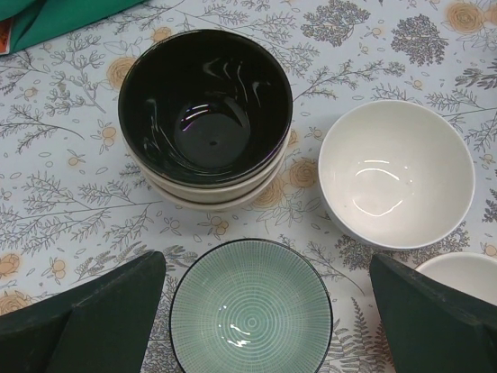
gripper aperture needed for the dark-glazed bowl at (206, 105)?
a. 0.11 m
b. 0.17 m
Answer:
a
